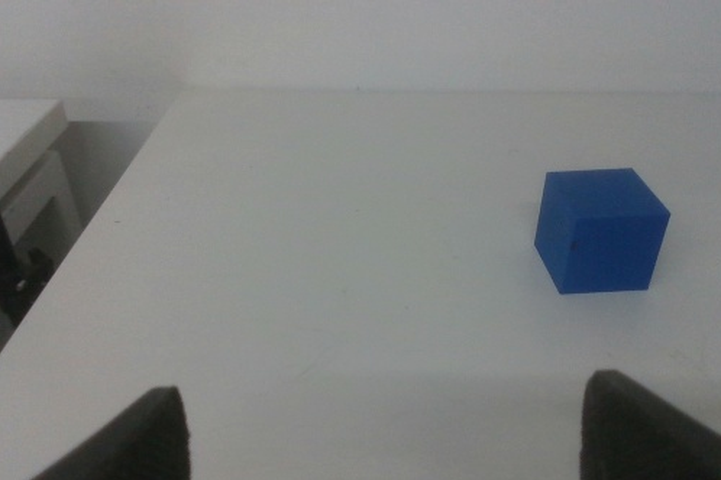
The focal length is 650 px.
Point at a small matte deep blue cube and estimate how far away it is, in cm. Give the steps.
Location: (605, 216)
Edges: (537, 231), (663, 231)
Apparent size = 663 - 537 = 126 px
Physical size ~ 7.1 cm
Depth = focal length * physical size / apparent size = 650 * 7.1 / 126 = 36.6 cm
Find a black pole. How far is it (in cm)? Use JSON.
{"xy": [16, 281], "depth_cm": 48.0}
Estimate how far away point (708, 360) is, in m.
0.322
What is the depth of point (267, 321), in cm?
35.1
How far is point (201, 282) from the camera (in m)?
0.380
